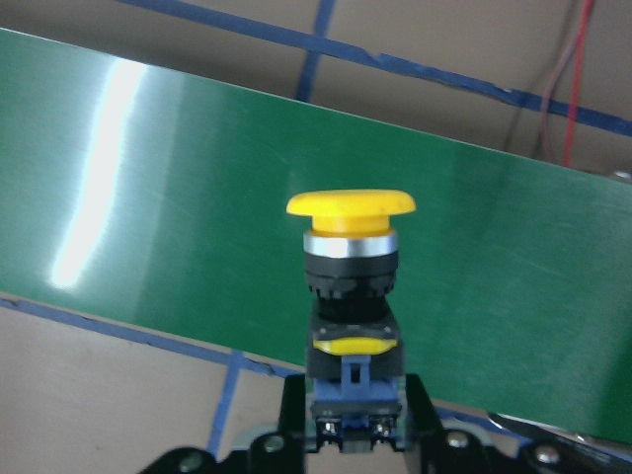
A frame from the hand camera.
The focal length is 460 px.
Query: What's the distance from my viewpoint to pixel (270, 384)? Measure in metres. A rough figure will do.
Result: That's 0.36 metres.
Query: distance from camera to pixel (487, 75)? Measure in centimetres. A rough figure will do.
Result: Around 30 centimetres.
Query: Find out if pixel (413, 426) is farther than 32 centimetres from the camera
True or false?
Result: false
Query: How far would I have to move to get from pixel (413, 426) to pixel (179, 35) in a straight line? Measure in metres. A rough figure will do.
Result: 0.28 metres
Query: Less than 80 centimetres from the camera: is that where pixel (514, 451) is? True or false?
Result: true
